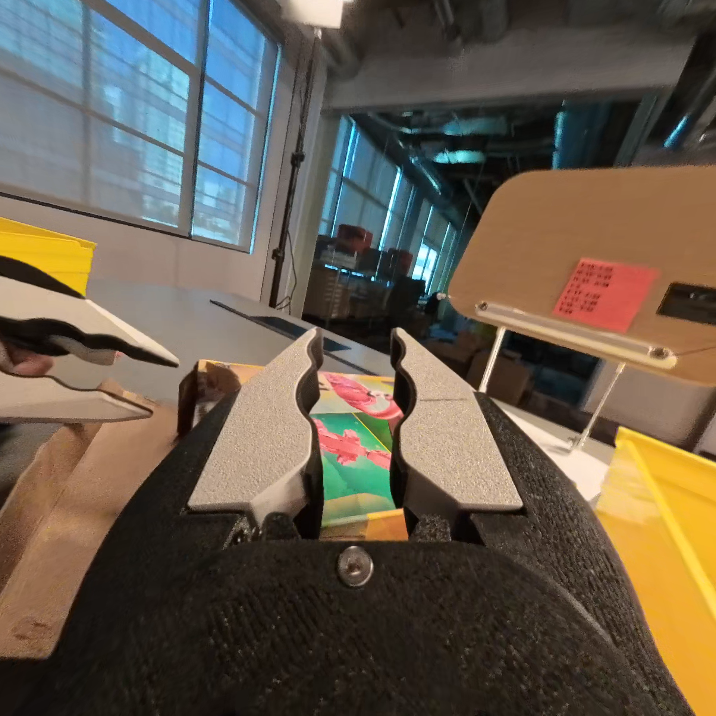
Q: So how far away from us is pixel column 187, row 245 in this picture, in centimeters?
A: Approx. 292.1 cm.
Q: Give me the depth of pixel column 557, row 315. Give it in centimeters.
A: Approx. 38.7 cm.
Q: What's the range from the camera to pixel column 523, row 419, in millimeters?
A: Approx. 517 mm.
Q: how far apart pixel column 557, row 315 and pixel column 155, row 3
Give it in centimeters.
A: Approx. 364.6 cm.
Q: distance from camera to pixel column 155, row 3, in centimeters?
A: Approx. 224.1 cm.
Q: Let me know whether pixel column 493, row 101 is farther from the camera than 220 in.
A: No.
